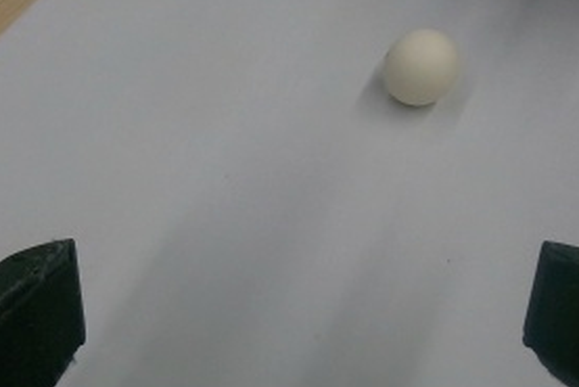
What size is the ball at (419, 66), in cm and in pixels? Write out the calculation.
Real size ≈ 3.8 cm
Edge pixels: (396, 43), (446, 93)
Apparent size = √((446 − 396)² + (93 − 43)²) = 71 px
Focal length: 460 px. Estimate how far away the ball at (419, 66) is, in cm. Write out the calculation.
Distance from the camera = focal length × real size / apparent size = 460 × 3.8 / 71 = 24.6 cm
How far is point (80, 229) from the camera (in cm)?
26.9
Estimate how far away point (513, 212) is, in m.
0.228
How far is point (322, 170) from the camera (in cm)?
26.0
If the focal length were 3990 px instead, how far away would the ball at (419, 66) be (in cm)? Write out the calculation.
Distance from the camera = focal length × real size / apparent size = 3990 × 3.8 / 71 = 213.5 cm
